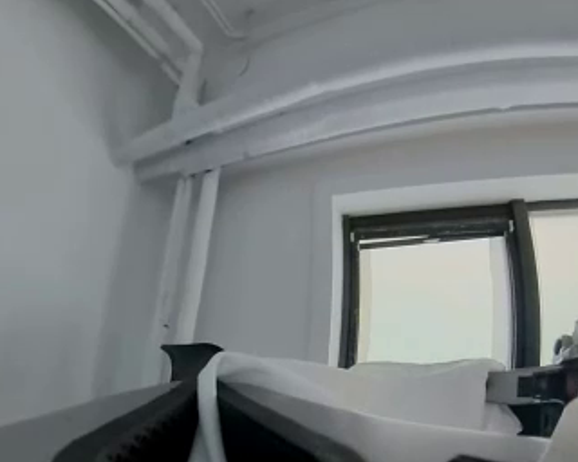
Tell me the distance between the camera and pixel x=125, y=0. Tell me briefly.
It's roughly 3.8 feet from the lens.

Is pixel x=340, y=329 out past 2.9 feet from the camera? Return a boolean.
True

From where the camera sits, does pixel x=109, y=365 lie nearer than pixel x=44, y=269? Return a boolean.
False

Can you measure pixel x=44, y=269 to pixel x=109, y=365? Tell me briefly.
That's roughly 2.3 feet.

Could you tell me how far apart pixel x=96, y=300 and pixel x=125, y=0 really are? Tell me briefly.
~5.9 feet

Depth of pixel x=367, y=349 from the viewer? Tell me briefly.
I'd estimate 4.7 feet.

